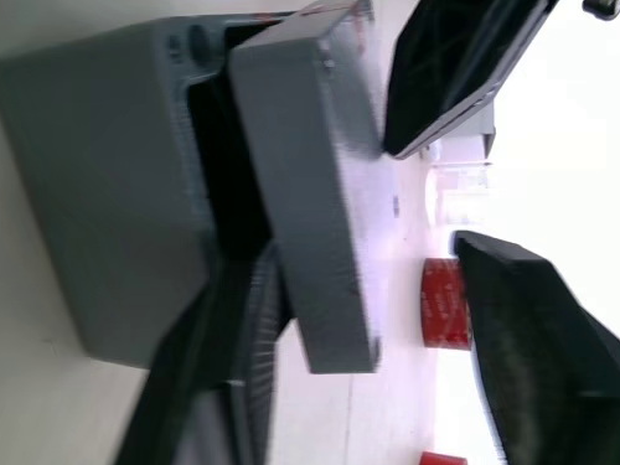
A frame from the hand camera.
A string stretched from the lid near (x=313, y=168) to point (x=207, y=327) would measure 3.2 cm.
A string stretched from point (x=236, y=309) to point (x=326, y=211) would measure 2.5 cm.
A string stretched from point (x=36, y=269) to point (x=423, y=82) would measure 10.0 cm.
A string stretched from point (x=360, y=298) to point (x=213, y=319) would measure 3.6 cm.
The z-distance from the camera to the lid near (x=313, y=168) is 8.2 cm.
Measured from the camera, point (x=360, y=298) is 9.5 cm away.
